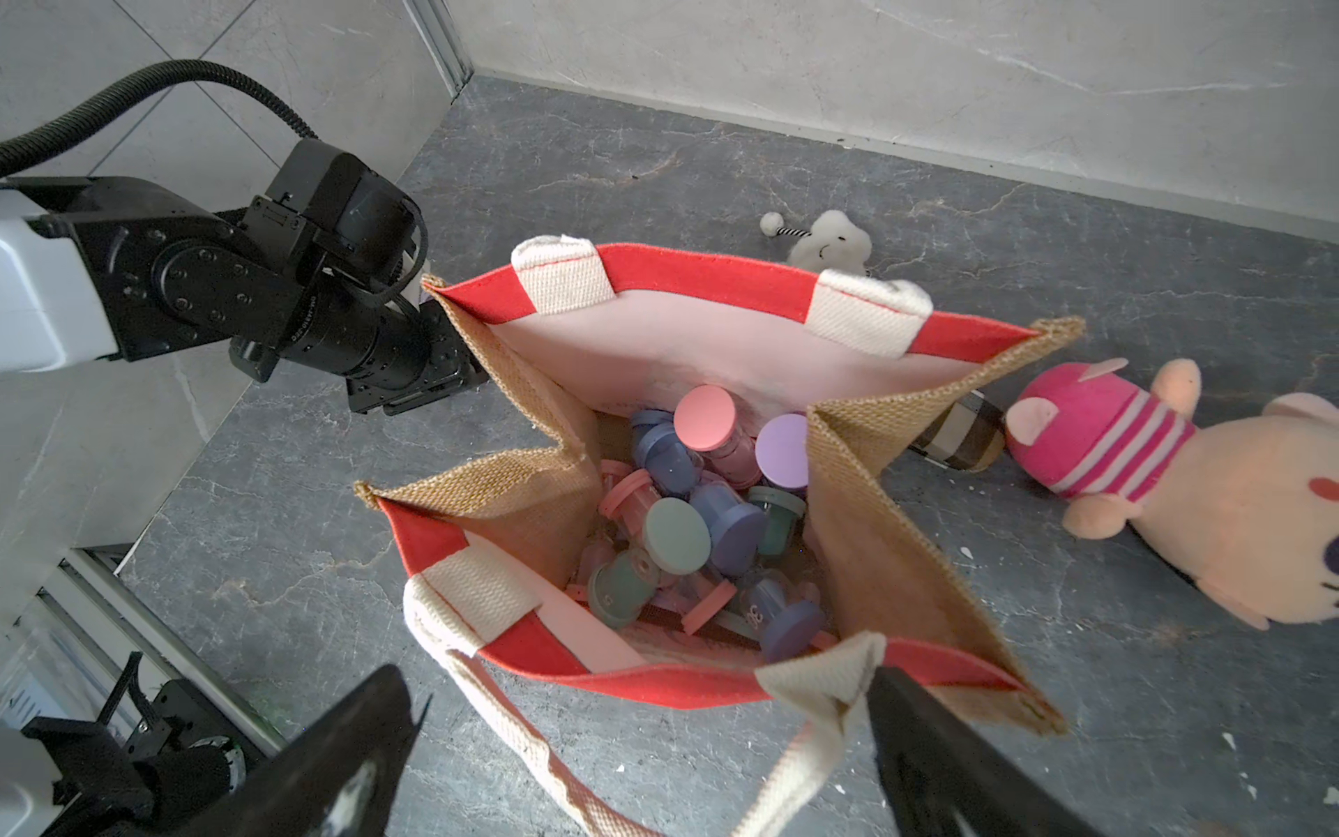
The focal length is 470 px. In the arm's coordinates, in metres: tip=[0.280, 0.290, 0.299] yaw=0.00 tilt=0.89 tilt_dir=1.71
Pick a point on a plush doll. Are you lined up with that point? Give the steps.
Plush doll: pixel (1104, 431)
Where the gripper would land if lowered straight down: (714, 655)
Error right in the image ≈ 0.254 m
Error up in the image ≈ 0.124 m
Image right, in the arm's axes = (cos(yaw), sin(yaw)) = (cos(0.00), sin(0.00)) = (1.000, 0.000)
Image up, in the arm's axes = (-sin(yaw), cos(yaw)) = (0.000, 1.000)
Move = error right · image right + error up · image up = 0.254 · (1.000, 0.000) + 0.124 · (0.000, 1.000) = (0.254, 0.124) m
Goal = tip + move = (0.280, 0.290) + (0.254, 0.124) = (0.534, 0.414) m
Distance to move = √(0.254² + 0.124²) = 0.283 m
Lined up (within 0.02 m)? 0.283 ≥ 0.02, so no
